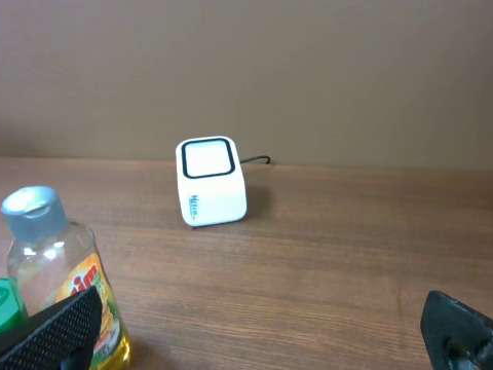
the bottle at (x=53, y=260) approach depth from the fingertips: 4.0 in
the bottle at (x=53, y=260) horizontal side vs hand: left
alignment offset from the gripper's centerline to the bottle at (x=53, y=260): left 5.3 in; down 2.5 in
